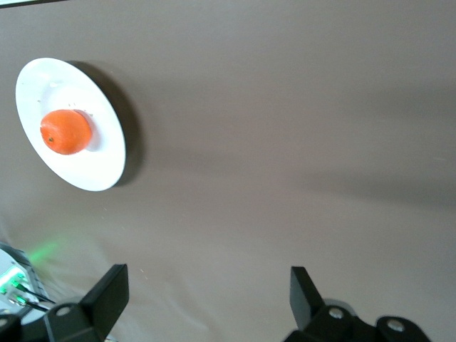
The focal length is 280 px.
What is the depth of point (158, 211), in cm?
50.4
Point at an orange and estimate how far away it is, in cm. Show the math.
Position in the image: (65, 131)
Opposite edges: (66, 110), (66, 154)
Size in pixels = 154 - 110 = 44 px
Actual size ≈ 7.2 cm
Distance = focal length * actual size / size in pixels = 280 * 7.2 / 44 = 45.8 cm
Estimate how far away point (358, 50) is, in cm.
28.4
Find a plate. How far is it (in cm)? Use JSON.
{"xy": [100, 165], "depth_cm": 49.1}
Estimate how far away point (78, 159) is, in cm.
50.5
